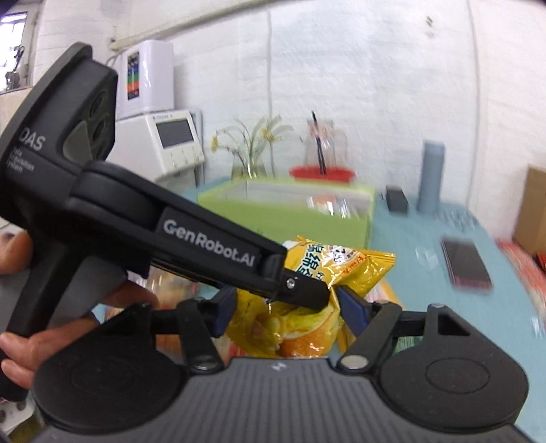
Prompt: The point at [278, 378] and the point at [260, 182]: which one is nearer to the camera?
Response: the point at [278, 378]

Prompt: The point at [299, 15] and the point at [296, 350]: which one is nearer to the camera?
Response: the point at [296, 350]

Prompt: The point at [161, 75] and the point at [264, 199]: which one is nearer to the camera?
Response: the point at [264, 199]

